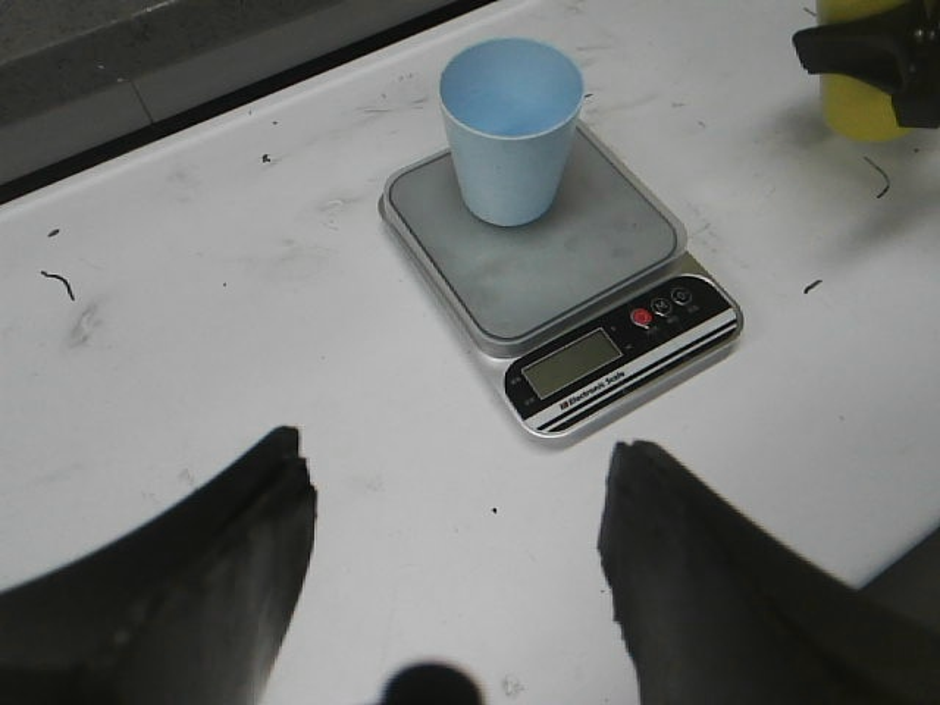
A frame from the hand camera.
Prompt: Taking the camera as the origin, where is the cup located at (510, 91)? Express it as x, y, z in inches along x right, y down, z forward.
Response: 0.9, -5.0, 15.9

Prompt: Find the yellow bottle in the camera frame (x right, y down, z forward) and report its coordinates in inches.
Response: 8.8, -4.8, 16.5

